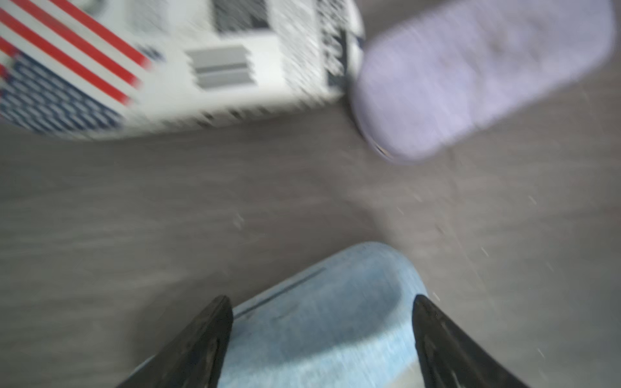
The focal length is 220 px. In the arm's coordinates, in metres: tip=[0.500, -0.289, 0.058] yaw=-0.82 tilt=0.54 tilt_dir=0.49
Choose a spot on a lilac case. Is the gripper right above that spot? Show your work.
Lilac case: pixel (479, 57)
Spot straight below the gripper: (308, 281)
Offset right in the image ≈ 0.076 m
Offset up in the image ≈ 0.107 m
Image right, in the arm's axes = (cos(yaw), sin(yaw)) = (cos(-0.82), sin(-0.82)) = (0.682, -0.731)
Image up, in the arm's axes = (-sin(yaw), cos(yaw)) = (0.731, 0.682)
Move = offset right × image right + offset up × image up = 0.076 × (0.682, -0.731) + 0.107 × (0.731, 0.682) = (0.130, 0.017) m
New position = tip + move = (0.500, -0.289) + (0.130, 0.017) = (0.630, -0.272) m
Distance to move = √(0.130² + 0.017²) = 0.131 m
Lined up (within 0.02 m)? 0.131 ≥ 0.02, so no
